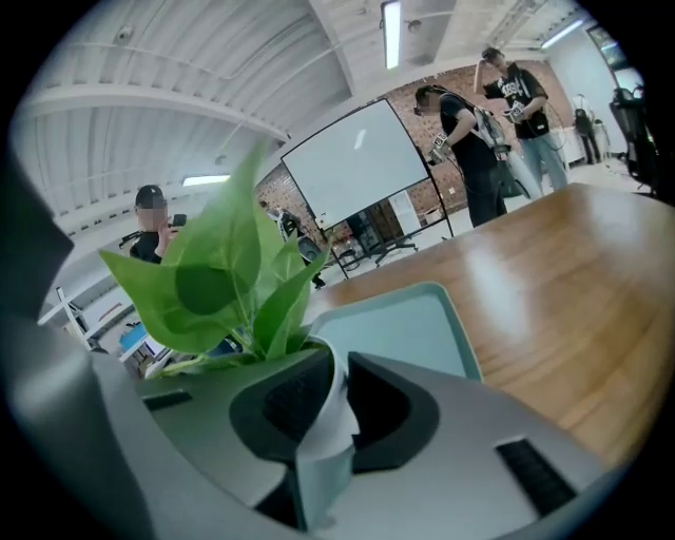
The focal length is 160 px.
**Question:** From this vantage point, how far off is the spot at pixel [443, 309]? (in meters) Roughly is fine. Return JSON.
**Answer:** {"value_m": 0.2}

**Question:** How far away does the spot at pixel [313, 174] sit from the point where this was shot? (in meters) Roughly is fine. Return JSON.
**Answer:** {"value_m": 1.5}

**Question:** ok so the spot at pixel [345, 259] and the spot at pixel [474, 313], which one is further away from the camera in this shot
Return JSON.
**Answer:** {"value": "spot at pixel [345, 259]"}

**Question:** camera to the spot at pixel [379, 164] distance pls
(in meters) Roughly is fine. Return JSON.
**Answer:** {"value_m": 1.4}

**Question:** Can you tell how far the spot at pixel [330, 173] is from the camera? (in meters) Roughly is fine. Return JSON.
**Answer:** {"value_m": 1.5}

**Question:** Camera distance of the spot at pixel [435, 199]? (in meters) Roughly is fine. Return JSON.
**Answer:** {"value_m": 2.6}

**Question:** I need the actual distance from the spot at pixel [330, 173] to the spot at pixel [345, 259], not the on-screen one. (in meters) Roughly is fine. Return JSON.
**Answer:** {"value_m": 1.7}

